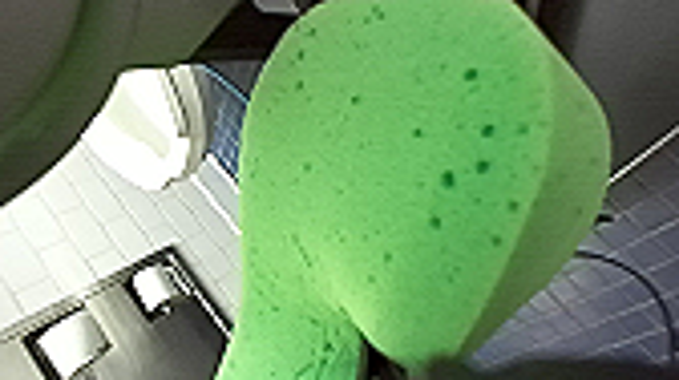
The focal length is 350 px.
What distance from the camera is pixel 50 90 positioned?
0.07m

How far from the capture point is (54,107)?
0.07 metres

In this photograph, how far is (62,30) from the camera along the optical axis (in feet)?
0.22

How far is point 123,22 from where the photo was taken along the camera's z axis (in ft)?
0.26
